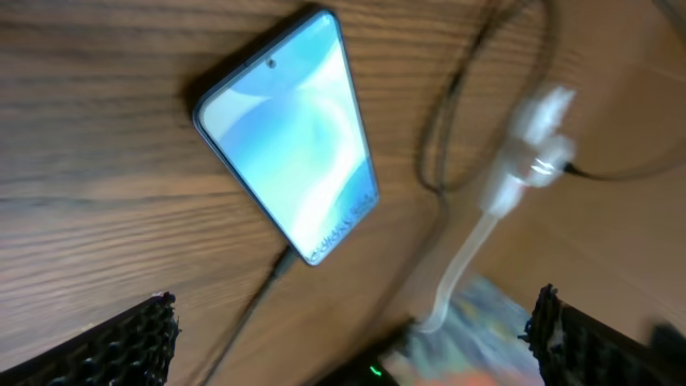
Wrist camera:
<question>What movement along the gripper's own three axes takes its tips to the phone at column 277, row 118?
A) 29 mm to the left, 34 mm up, 82 mm forward
B) 29 mm to the right, 34 mm up, 82 mm forward
C) 29 mm to the right, 34 mm down, 82 mm forward
D) 29 mm to the left, 34 mm down, 82 mm forward</question>
<answer>A)</answer>
